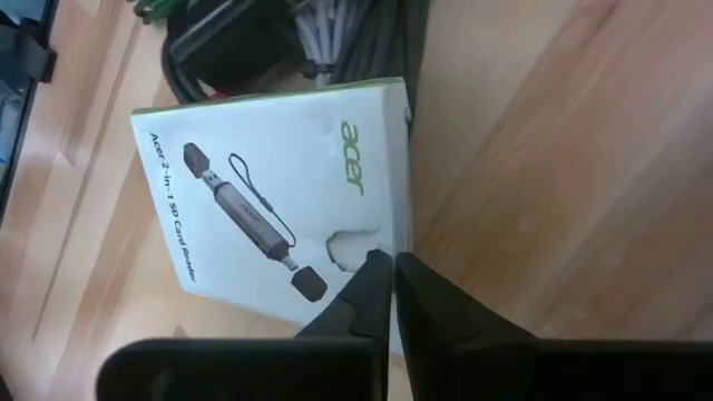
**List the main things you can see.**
A printed white box, bundled cables, a black gripper, a wooden surface

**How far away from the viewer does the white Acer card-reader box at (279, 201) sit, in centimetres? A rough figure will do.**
12

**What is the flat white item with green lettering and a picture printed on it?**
It is the box for an Acer 2-in-1 SD card reader.

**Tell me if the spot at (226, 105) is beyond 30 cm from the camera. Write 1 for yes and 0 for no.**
0

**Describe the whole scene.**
A white product box lies on a light wooden surface, with dark and grey cables bundled just above it. The black fingers of a gripper reach in from the bottom and overlap the lower part of the box. The right side of the surface is mostly bare.

